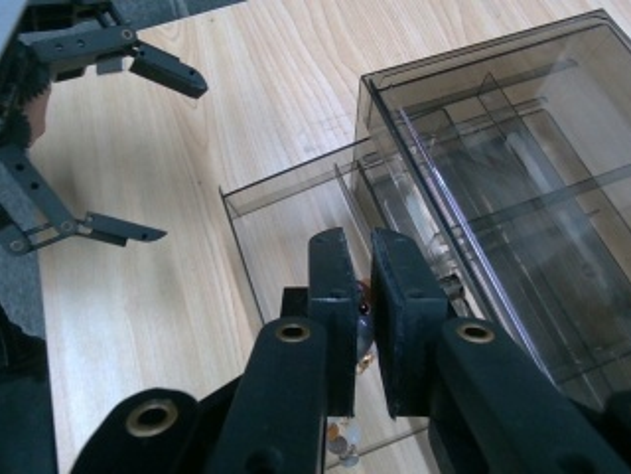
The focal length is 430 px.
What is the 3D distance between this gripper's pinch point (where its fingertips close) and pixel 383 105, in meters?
0.11

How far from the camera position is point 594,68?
0.22 meters

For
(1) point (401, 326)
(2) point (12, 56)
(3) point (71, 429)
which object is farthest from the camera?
(3) point (71, 429)

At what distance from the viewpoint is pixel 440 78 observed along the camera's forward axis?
0.682 ft

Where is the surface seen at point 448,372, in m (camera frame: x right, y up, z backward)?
(0.021, -0.021, -0.066)

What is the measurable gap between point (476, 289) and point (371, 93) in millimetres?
100

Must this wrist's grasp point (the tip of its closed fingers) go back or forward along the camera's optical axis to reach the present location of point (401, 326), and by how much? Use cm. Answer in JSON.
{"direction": "back", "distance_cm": 3.7}

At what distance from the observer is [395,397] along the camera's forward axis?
0.08 metres

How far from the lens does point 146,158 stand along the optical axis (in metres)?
0.31

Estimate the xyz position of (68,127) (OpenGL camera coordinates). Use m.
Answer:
(-0.190, 0.084, -0.329)

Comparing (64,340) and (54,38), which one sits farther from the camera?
(64,340)

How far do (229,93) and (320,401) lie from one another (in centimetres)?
31.5

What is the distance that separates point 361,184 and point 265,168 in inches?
3.05

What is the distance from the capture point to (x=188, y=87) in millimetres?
246

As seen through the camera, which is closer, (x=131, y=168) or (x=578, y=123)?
(x=578, y=123)

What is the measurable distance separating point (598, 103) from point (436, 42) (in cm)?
15.8

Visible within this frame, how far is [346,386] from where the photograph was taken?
0.08 meters

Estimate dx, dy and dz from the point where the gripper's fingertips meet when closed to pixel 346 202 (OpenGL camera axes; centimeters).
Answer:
(1.1, 3.0, -18.1)

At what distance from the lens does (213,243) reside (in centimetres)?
28.6

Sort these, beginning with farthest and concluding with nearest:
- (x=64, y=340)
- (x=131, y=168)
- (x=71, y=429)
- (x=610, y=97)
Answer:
(x=131, y=168) > (x=64, y=340) > (x=71, y=429) > (x=610, y=97)

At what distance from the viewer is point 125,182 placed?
0.31m

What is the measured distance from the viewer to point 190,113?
0.33 meters

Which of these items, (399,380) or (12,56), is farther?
(12,56)

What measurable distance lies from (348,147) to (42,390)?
322 millimetres

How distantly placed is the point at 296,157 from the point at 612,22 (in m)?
0.20

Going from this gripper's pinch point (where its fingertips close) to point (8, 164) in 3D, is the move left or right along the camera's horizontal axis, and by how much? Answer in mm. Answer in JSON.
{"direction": "left", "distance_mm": 151}

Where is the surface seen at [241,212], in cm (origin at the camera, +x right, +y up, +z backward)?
(-4.3, 1.5, -25.3)
